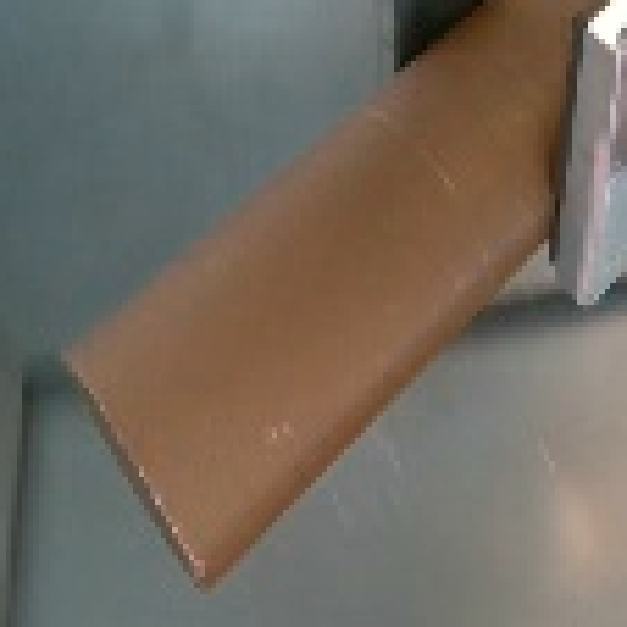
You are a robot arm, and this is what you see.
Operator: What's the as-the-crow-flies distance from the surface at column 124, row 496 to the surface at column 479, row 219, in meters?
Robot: Just about 0.219 m.
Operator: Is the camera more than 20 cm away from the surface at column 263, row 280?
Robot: No.
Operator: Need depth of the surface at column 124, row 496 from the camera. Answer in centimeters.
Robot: About 32.3 cm.
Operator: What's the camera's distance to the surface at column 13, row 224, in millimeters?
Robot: That's 331 mm.
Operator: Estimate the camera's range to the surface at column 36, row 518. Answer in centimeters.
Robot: About 32.1 cm.
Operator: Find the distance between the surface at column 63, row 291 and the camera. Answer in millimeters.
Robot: About 333 mm.
